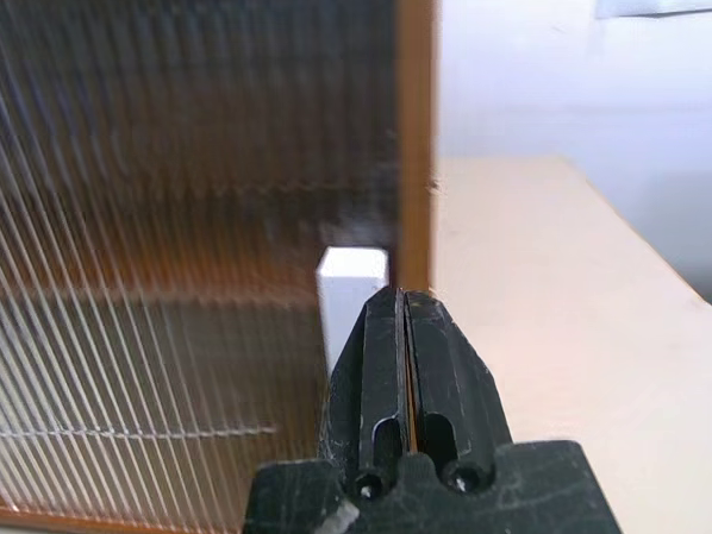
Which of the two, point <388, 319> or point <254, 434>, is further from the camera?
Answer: point <254, 434>
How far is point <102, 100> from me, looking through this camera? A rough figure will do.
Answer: 0.12 m
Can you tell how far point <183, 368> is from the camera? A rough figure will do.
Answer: 0.16 m
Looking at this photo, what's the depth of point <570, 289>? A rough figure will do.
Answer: 0.40 m
